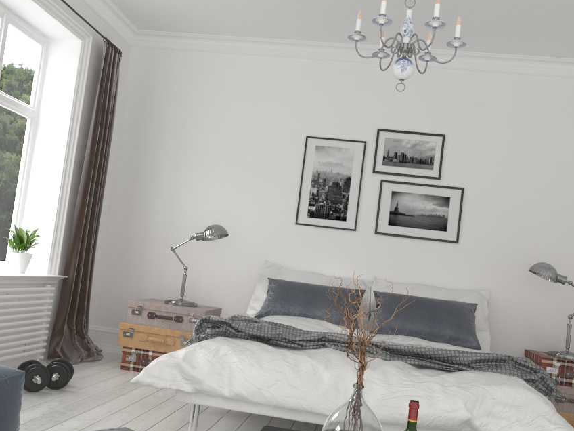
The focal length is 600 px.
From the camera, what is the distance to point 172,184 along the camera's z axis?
5.62 metres

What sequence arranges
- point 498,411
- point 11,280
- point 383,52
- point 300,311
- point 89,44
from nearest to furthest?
1. point 498,411
2. point 383,52
3. point 11,280
4. point 300,311
5. point 89,44

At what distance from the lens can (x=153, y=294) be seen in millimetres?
5534

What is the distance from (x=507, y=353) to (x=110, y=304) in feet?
11.7

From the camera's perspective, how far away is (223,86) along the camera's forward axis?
5648 mm

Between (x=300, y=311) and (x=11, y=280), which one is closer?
(x=11, y=280)

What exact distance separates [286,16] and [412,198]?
1.88 metres

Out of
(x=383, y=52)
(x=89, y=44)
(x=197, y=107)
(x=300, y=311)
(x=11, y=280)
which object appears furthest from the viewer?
(x=197, y=107)

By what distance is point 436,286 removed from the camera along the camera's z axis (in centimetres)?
498

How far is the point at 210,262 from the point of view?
549 cm

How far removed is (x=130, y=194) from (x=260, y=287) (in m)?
1.61

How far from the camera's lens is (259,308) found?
4.88 m

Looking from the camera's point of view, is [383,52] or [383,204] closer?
[383,52]

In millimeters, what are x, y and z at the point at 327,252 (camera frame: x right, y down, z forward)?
(365, 329, 5340)

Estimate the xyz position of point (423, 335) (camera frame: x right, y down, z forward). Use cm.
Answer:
(102, 90, 447)

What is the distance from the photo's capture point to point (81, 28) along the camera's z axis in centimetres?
490

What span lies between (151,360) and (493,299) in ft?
9.49

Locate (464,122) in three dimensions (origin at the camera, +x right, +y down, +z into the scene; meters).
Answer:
(1.56, -0.82, 5.29)

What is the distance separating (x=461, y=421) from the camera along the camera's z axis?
2781 mm

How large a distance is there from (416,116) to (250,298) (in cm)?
220

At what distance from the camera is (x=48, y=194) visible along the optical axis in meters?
4.89

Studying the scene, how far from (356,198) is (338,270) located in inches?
25.9
